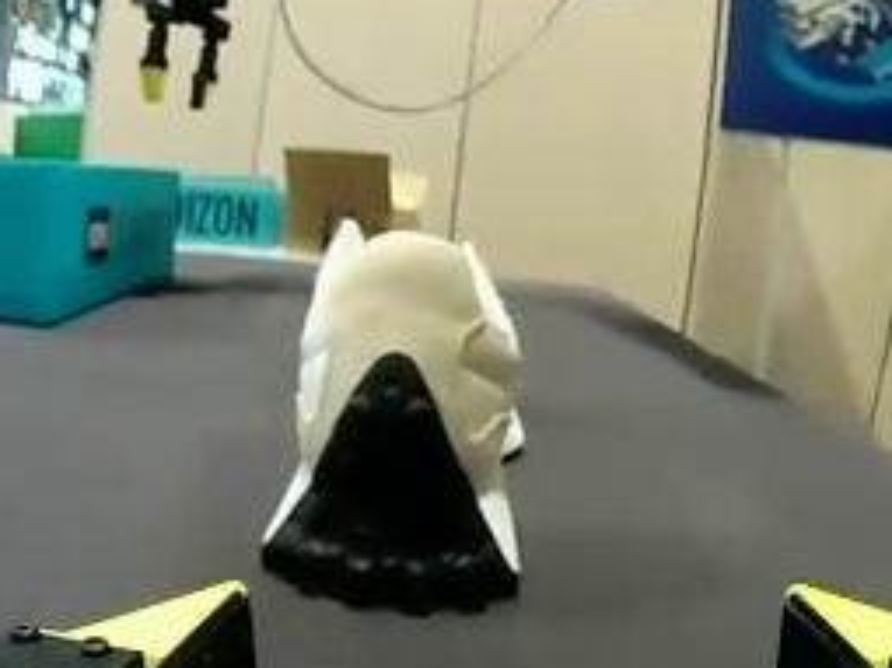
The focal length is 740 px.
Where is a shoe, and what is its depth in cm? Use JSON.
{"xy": [393, 519], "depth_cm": 23.1}
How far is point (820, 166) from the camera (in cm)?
235.6
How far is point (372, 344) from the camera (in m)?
0.230
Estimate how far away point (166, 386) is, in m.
0.436
